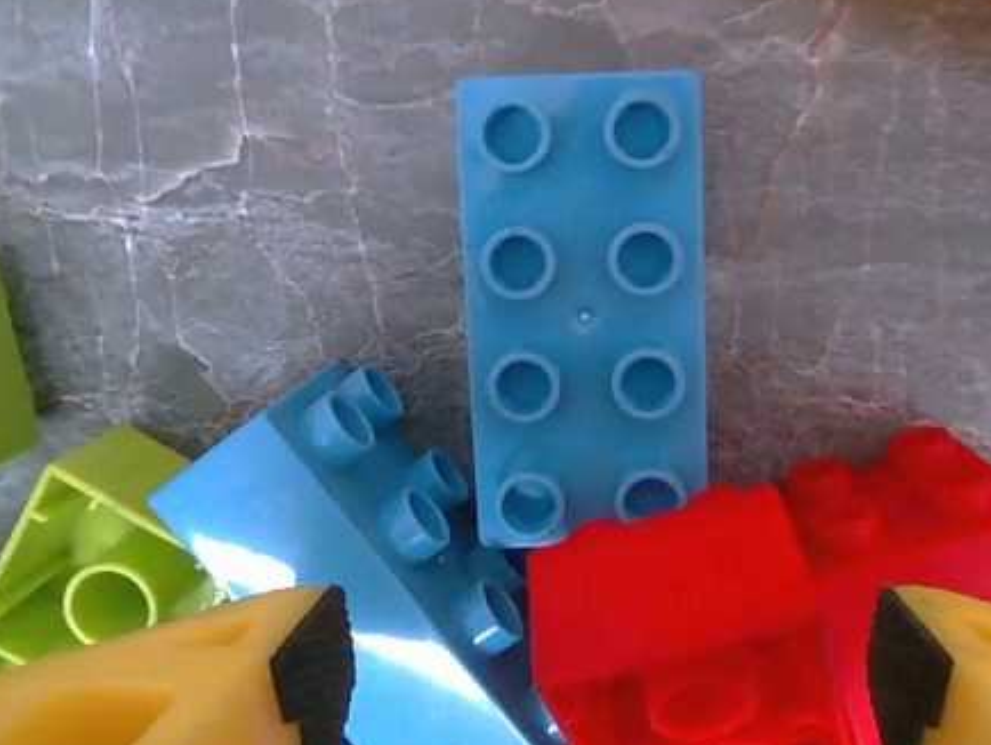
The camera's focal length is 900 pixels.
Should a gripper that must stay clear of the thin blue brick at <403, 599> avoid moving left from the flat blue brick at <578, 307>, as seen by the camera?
yes
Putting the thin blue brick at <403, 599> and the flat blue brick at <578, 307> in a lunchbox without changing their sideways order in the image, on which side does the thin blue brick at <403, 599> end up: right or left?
left
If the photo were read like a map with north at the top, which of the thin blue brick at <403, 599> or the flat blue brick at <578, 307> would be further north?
the flat blue brick
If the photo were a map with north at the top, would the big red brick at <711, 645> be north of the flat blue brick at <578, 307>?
no
